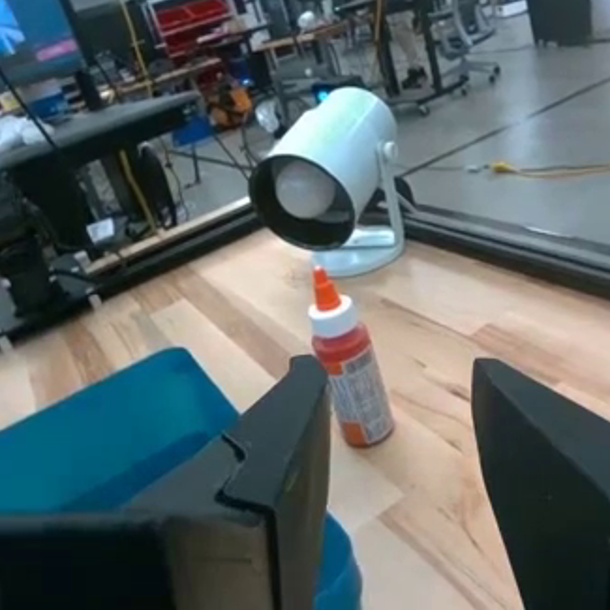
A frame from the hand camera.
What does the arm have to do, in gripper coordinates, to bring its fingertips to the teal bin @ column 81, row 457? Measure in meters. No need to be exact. 0.19 to the left, 0.21 down and 0.26 forward
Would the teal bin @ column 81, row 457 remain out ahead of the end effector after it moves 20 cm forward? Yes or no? Yes.
